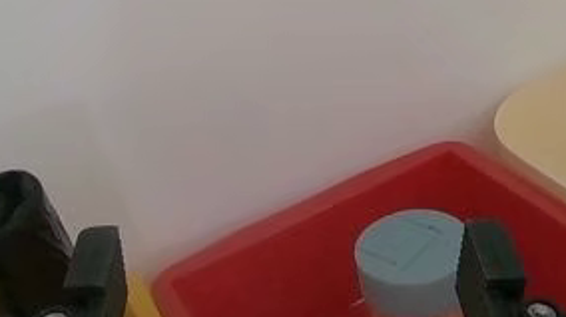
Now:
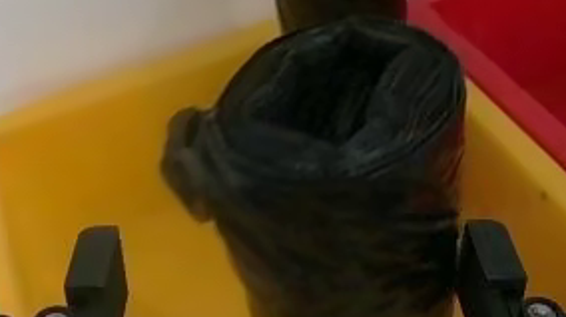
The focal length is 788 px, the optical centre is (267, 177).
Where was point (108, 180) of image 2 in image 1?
out of view
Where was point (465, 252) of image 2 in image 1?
on the gripper
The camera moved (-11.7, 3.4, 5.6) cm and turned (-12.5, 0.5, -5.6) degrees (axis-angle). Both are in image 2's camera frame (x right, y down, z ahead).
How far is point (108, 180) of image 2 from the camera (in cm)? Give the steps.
Match in image 1: out of view, so can't triangulate
Estimated depth ≈ 33.2 cm
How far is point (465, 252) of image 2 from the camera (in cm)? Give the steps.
Match in image 1: it moves with the camera, so can't triangulate
Estimated depth ≈ 17.0 cm
